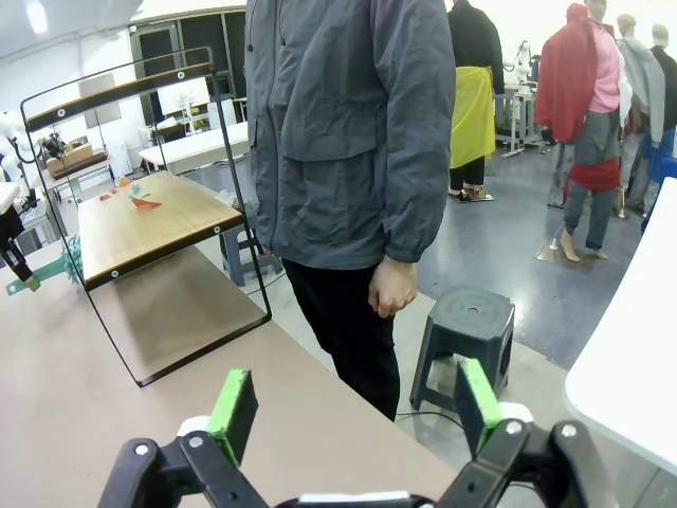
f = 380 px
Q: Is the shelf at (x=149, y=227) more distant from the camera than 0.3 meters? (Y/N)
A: Y
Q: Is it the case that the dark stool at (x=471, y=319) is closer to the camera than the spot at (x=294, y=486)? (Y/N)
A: N
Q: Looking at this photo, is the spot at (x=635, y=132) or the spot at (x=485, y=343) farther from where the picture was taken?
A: The spot at (x=635, y=132)
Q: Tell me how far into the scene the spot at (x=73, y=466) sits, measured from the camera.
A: 0.313 meters
